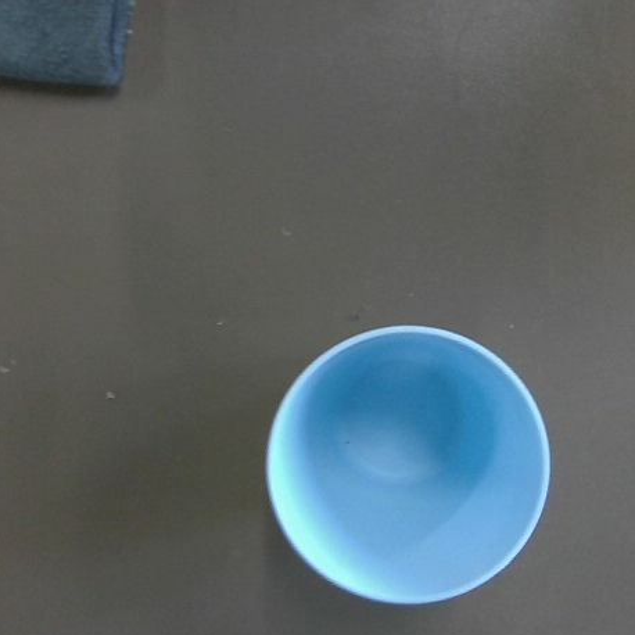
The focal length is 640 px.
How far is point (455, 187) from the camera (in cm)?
25.6
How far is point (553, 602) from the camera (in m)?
0.259
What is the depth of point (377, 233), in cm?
25.8
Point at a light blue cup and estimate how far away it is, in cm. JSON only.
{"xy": [409, 456], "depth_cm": 25.8}
